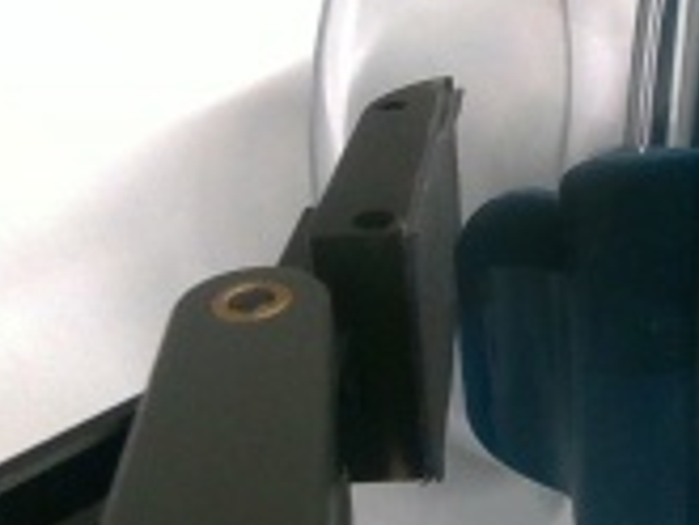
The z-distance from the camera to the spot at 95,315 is 0.148 m.
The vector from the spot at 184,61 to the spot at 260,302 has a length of 0.111 m.
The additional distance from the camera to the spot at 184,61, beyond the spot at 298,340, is 0.107 m.
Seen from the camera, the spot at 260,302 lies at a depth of 0.078 m.
